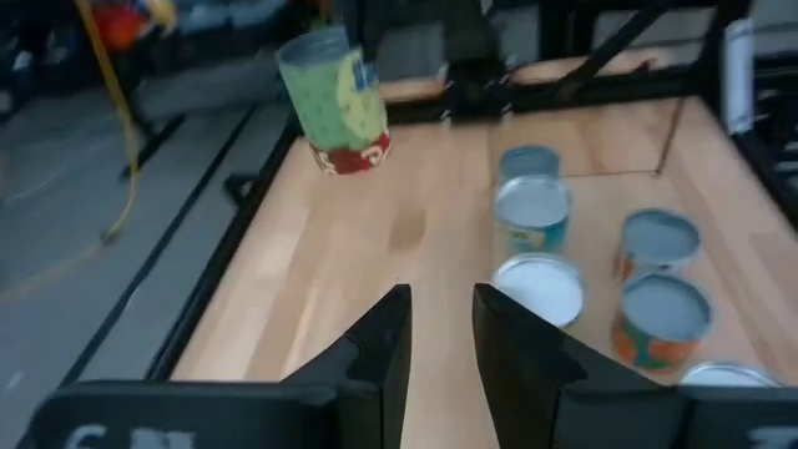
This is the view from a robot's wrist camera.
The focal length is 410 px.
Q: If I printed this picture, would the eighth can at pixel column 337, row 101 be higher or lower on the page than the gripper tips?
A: Higher.
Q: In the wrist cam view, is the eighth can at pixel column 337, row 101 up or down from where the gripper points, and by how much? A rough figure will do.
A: 4 cm up.
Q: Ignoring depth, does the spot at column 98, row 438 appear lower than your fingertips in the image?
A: Yes.
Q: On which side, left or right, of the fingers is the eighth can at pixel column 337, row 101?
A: Left.
